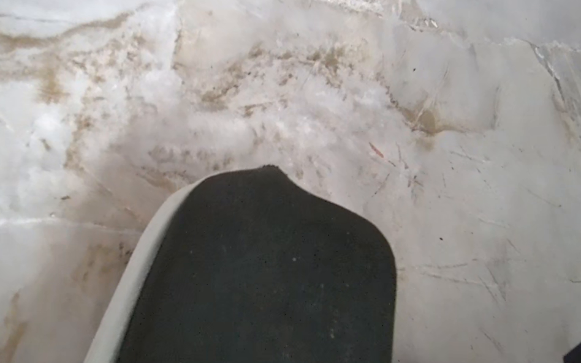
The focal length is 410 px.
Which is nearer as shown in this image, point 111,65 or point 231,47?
point 111,65

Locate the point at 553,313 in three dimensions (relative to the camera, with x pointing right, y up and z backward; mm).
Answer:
(130, -66, -247)

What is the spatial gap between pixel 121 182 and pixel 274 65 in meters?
0.089

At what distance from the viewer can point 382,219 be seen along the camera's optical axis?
0.648ft

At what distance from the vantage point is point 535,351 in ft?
0.750

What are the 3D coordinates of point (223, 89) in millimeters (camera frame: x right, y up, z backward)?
(-28, 34, -169)

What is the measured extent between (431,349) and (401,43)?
0.479 ft

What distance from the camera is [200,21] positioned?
6.86 inches

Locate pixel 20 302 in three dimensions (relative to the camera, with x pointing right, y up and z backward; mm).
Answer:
(-77, -32, -101)

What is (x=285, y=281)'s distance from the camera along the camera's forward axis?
0.353ft

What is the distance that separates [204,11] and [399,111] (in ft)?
0.352

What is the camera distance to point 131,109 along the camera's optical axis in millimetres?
143

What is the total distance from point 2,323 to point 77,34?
0.317ft

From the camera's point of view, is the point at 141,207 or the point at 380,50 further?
the point at 380,50

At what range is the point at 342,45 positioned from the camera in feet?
0.722

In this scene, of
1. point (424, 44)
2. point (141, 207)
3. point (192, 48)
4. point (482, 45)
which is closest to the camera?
point (141, 207)

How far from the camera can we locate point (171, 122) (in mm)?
150

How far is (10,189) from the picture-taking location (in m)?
0.109

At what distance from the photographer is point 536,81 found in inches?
12.42

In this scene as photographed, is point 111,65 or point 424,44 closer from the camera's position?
point 111,65

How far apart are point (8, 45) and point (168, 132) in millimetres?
60

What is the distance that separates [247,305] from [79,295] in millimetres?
54

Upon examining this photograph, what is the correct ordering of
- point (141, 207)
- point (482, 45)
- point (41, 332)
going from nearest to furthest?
point (41, 332) → point (141, 207) → point (482, 45)
